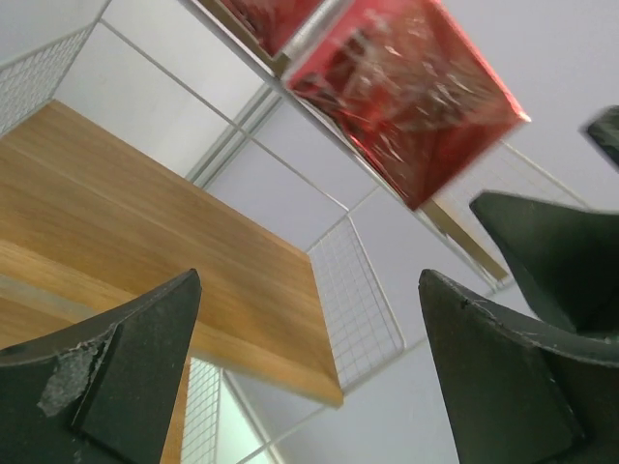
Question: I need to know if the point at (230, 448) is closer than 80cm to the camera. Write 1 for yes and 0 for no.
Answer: 1

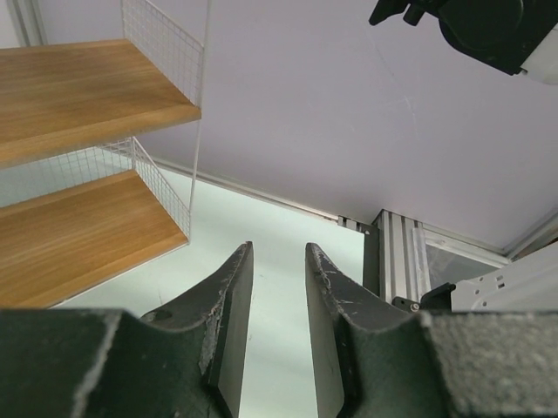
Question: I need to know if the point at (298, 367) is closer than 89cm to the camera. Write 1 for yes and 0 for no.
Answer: 1

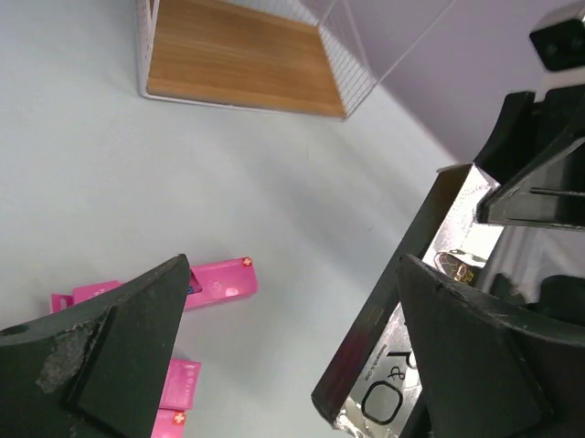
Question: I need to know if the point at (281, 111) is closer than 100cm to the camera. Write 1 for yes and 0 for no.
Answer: 1

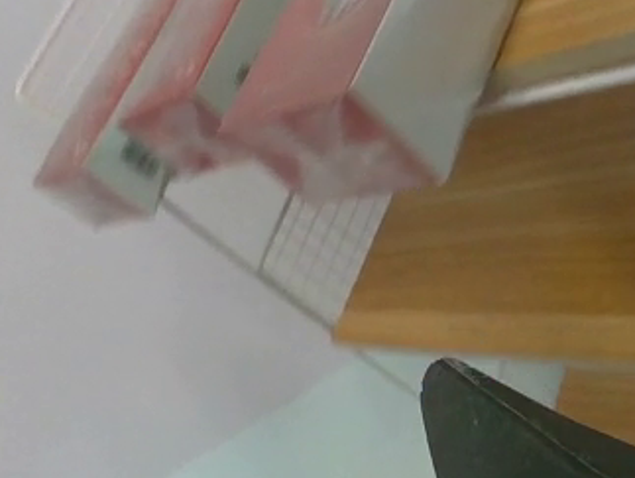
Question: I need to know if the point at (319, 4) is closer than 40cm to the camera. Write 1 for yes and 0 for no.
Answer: 1

